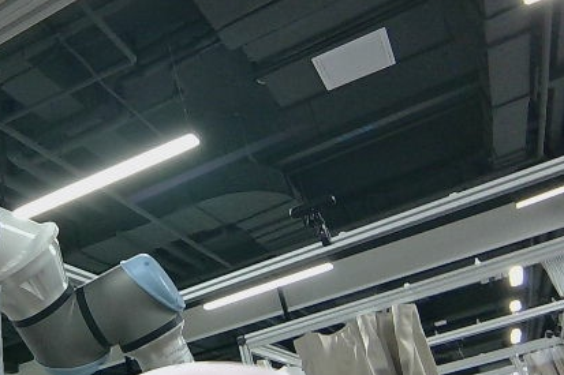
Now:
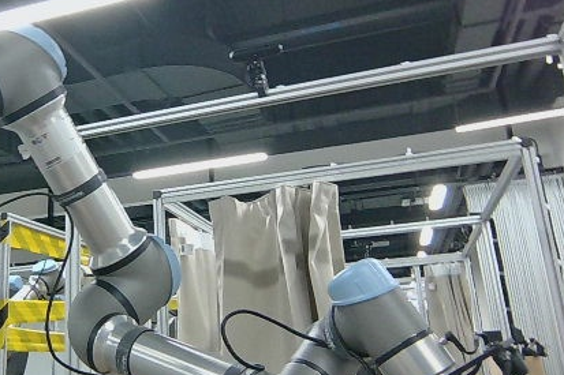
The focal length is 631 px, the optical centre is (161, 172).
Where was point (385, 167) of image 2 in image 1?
[457, 279]
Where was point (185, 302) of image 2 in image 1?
out of view
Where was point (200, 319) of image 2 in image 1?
out of view
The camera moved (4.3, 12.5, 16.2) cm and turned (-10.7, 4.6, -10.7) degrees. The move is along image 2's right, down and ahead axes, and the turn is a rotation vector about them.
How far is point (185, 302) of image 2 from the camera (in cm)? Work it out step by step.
Match in image 1: out of view, so can't triangulate
Depth by eye ≈ 232.6 cm
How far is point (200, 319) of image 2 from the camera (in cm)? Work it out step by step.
Match in image 1: out of view, so can't triangulate
Depth by eye ≈ 230.0 cm
